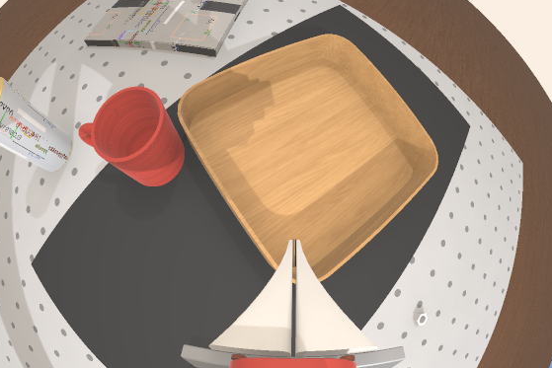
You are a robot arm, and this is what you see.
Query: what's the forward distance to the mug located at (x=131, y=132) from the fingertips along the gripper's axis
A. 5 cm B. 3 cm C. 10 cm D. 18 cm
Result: C.
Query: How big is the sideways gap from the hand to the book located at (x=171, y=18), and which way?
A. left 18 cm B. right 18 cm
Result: A.
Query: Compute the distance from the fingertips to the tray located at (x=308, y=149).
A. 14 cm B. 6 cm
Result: A.
